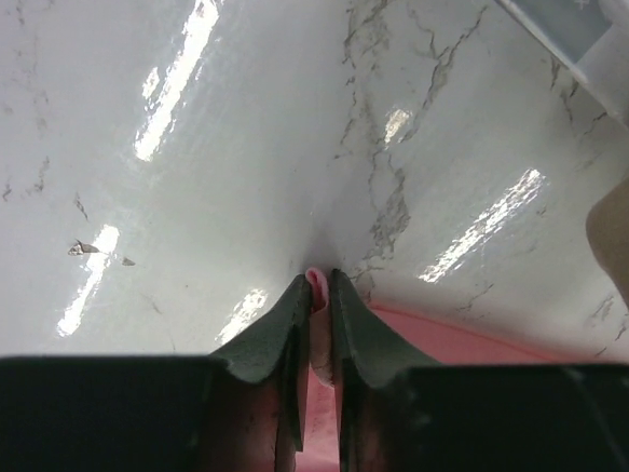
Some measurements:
The distance from the camera to the spot at (395, 123) is 11.5 centimetres.
The distance from the camera to the spot at (611, 46) is 8.5 centimetres.
The distance from the camera to the spot at (456, 462) is 3.0 centimetres.
The distance from the camera to the spot at (60, 349) is 17.4 centimetres.
The distance from the camera to the spot at (449, 4) is 9.7 centimetres.
